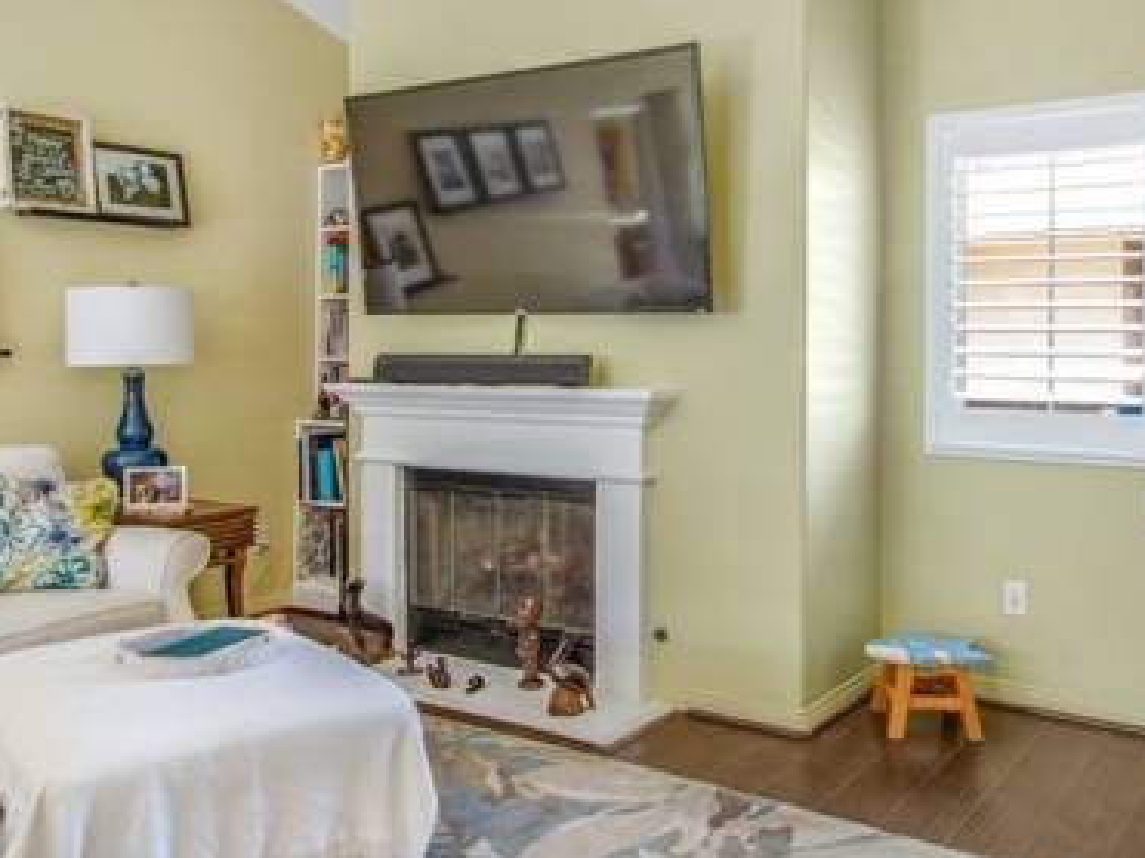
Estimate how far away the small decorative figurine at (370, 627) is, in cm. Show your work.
Edges: (353, 577), (378, 663)
Actual size ~ 34.4 cm
Apparent size = sqrt((378 - 353)**2 + (663 - 577)**2) = 90 px
Focal length ~ 1080 px
Distance from the camera = focal length * actual size / apparent size = 1080 * 34.4 / 90 = 412.8 cm
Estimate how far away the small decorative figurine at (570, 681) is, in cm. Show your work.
Edges: (568, 634), (567, 717)
Actual size ~ 27.1 cm
Apparent size = sqrt((568 - 567)**2 + (717 - 634)**2) = 83 px
Distance from the camera = focal length * actual size / apparent size = 1080 * 27.1 / 83 = 352.6 cm
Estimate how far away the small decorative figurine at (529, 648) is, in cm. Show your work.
Edges: (528, 597), (530, 688)
Actual size ~ 31.1 cm
Apparent size = sqrt((530 - 528)**2 + (688 - 597)**2) = 91 px
Distance from the camera = focal length * actual size / apparent size = 1080 * 31.1 / 91 = 369.1 cm
